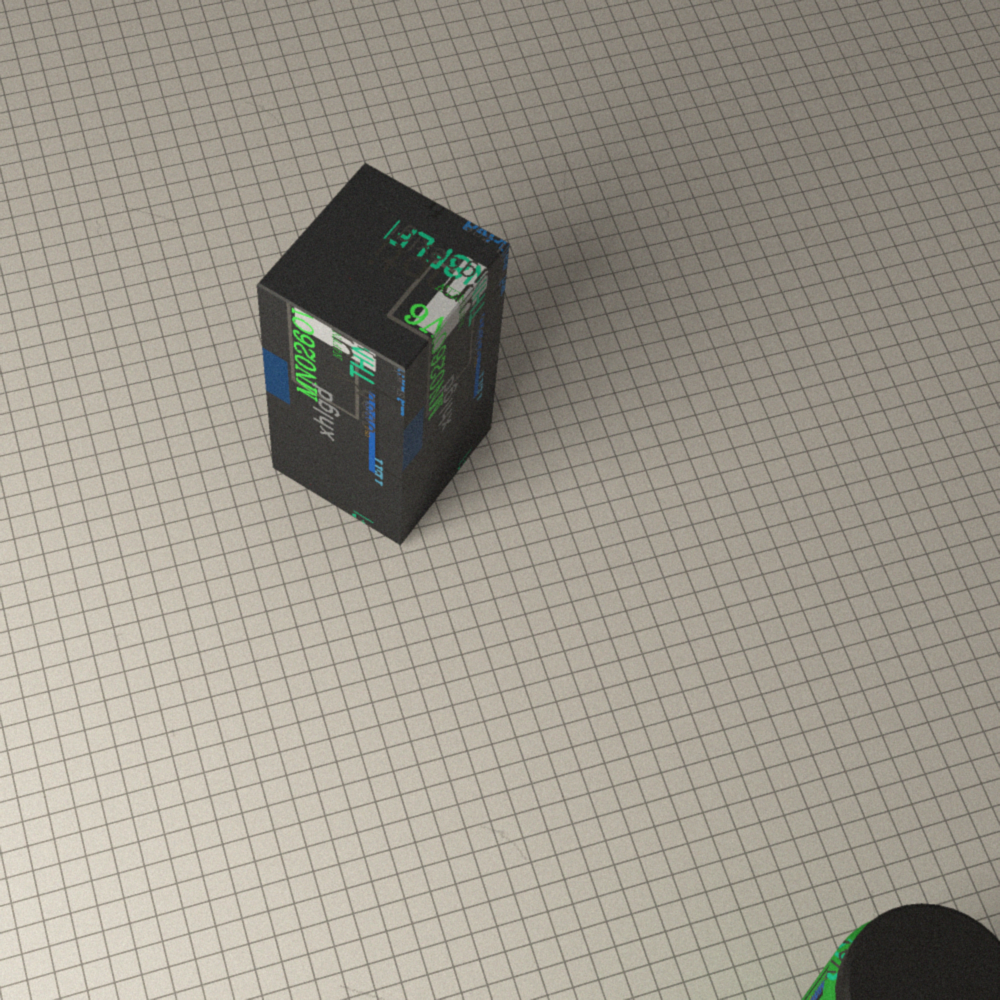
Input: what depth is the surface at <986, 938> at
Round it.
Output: Approx. 66 centimetres
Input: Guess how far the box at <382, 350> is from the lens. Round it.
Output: Approx. 71 centimetres
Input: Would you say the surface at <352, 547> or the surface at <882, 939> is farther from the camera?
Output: The surface at <352, 547>
